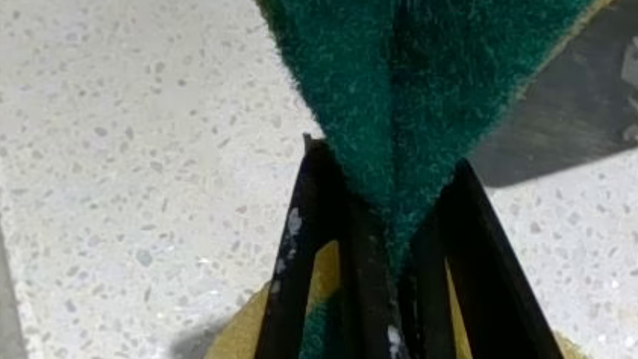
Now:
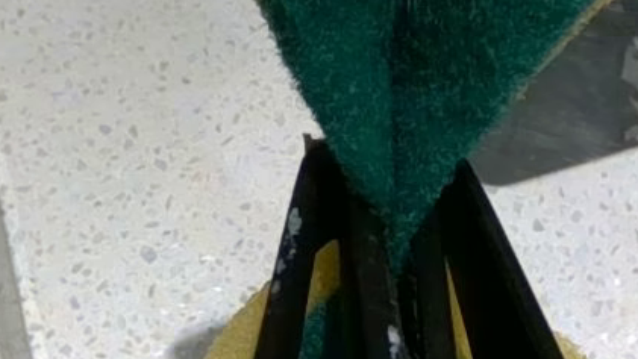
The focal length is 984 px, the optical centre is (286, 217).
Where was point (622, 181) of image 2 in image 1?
[619, 182]
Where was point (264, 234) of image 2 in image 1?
[260, 236]
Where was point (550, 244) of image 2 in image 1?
[548, 246]
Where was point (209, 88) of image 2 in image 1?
[205, 90]
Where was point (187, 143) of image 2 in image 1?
[183, 145]
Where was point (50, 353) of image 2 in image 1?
[46, 357]
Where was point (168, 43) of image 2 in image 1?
[165, 44]
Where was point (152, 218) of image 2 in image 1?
[148, 221]
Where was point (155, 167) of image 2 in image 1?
[151, 169]
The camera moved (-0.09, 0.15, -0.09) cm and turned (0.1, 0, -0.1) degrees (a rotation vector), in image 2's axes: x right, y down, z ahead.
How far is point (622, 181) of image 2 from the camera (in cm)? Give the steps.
Same point in image 1: (619, 182)
Lens distortion: small
Without the rotation = (619, 182) rotated by (-0.1, 0, 0.1) degrees = (619, 184)
Disparity in x = 619 - 622 = -3 px, too small to triangulate
Estimated depth: about 32.5 cm
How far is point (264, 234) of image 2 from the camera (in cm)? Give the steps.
Same point in image 1: (260, 236)
Lens distortion: small
Without the rotation = (260, 236) rotated by (-0.1, 0, 0.1) degrees = (260, 238)
Disparity in x = 260 - 264 = -4 px, too small to triangulate
Estimated depth: about 31.4 cm
